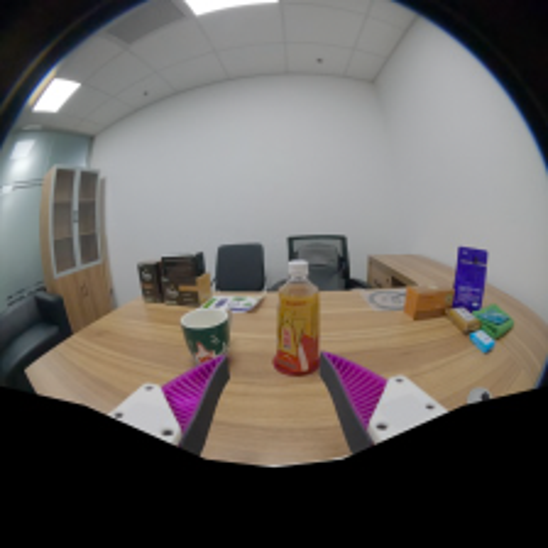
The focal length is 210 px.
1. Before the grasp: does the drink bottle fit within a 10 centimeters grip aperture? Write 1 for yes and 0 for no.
1
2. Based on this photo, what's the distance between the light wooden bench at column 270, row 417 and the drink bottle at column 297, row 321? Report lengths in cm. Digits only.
15.0
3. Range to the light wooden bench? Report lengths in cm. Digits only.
24.5
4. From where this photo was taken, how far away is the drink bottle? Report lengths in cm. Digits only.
31.9
